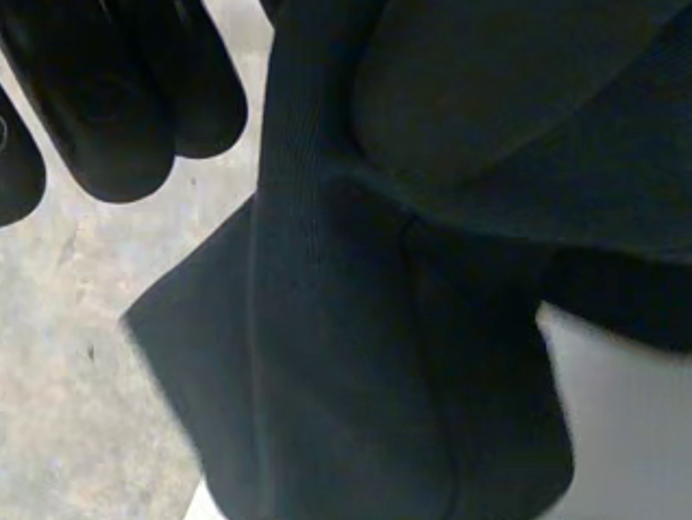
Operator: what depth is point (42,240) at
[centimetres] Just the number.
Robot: 52
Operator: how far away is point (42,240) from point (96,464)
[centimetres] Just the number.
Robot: 15
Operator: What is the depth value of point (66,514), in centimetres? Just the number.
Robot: 52
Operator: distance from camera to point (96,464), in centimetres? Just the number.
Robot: 53
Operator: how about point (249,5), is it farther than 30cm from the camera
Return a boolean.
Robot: true
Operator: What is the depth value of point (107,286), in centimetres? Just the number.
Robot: 54
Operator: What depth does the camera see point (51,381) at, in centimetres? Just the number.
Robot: 52
